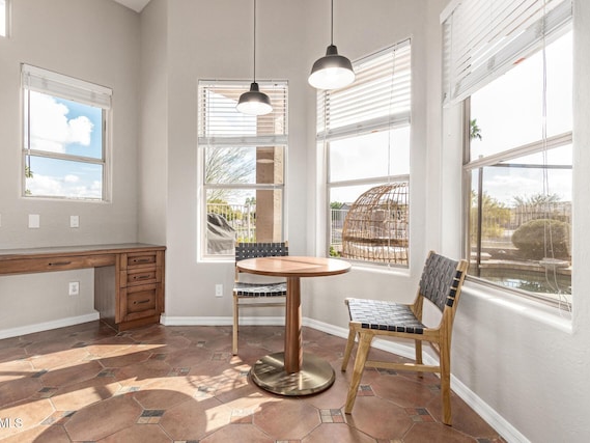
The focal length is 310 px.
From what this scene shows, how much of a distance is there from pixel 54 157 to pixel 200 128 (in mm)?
1502

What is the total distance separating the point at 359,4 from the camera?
9.32ft

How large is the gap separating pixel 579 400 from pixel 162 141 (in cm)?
361

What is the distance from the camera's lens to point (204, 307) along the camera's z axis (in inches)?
127

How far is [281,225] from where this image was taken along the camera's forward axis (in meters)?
3.35

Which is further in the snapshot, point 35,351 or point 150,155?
point 150,155

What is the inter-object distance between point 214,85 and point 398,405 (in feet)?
10.6

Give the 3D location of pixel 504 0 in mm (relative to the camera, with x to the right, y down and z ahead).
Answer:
(1149, -1217, 1764)

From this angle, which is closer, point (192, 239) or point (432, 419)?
point (432, 419)

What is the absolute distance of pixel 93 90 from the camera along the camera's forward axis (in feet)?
10.7

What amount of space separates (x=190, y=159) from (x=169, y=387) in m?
2.14

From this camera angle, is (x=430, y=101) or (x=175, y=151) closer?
(x=430, y=101)

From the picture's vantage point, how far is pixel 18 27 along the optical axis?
9.07ft

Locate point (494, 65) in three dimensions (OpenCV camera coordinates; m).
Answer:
(1.12, -0.88, 1.80)

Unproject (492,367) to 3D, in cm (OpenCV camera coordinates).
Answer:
(108, 81, 176)

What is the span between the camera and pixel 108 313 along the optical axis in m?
3.06

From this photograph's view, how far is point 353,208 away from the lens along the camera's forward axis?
301 centimetres

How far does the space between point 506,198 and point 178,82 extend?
308cm

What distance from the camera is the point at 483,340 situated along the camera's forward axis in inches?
72.1

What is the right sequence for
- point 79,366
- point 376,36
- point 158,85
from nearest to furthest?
point 79,366
point 376,36
point 158,85

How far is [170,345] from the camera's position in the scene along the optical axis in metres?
2.65

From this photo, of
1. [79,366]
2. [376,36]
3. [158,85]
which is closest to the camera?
[79,366]

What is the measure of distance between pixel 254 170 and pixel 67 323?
8.19 ft
